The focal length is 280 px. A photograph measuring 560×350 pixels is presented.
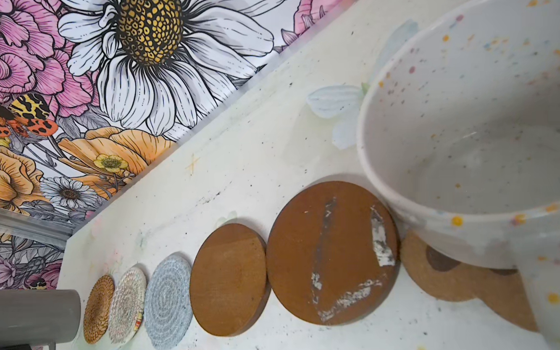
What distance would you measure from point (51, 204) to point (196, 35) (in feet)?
1.825

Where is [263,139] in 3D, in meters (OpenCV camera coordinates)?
(-0.022, -0.037, 0.342)

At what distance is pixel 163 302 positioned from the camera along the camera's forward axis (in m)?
0.325

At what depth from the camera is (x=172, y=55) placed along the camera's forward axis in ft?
1.272

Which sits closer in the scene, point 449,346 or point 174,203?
point 449,346

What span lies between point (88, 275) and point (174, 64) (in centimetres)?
42.4

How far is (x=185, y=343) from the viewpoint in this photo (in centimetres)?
28.7

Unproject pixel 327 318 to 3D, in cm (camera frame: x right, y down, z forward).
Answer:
(3.4, 9.9, 20.6)

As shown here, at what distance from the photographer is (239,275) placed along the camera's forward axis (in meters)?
0.268

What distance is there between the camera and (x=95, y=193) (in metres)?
0.600

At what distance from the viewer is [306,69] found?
1.135ft

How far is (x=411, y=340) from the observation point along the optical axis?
0.608 feet

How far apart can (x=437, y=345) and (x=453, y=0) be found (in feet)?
0.812

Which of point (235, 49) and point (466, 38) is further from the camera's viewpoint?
point (235, 49)

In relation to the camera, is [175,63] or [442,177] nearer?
[442,177]

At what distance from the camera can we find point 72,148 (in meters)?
0.479

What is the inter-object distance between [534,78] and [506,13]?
4.0cm
